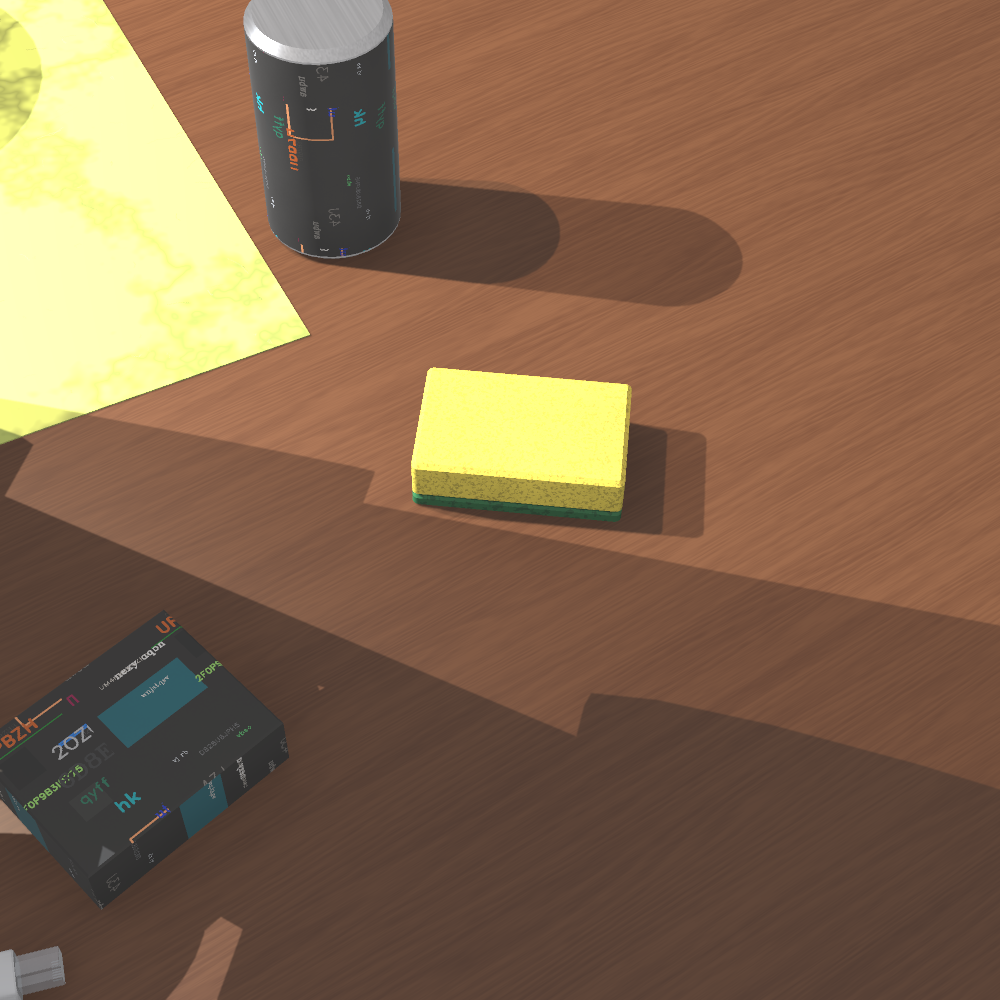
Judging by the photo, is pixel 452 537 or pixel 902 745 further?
pixel 452 537

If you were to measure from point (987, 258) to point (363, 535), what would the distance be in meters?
0.35

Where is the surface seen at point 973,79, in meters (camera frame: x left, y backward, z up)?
(-0.259, -0.894, 0.230)

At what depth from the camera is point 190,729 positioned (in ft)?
1.97

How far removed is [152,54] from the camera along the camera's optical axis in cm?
89.6

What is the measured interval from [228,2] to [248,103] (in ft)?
0.30

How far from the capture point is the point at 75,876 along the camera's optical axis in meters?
0.58

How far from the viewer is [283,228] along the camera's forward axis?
0.79 metres

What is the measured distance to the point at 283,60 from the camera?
2.312ft

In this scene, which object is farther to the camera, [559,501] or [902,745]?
[559,501]

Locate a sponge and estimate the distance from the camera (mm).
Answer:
[522, 444], 691 mm

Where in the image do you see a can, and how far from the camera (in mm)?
(326,121), 727 mm

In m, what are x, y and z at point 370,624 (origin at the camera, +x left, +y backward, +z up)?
(0.053, -0.664, -0.051)

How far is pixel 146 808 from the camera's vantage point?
58.1 cm

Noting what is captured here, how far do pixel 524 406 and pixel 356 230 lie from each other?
142 millimetres

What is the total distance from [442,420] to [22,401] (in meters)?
0.19

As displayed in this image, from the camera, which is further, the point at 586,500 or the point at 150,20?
the point at 150,20

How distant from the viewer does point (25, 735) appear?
599 mm

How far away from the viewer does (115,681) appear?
2.014 feet
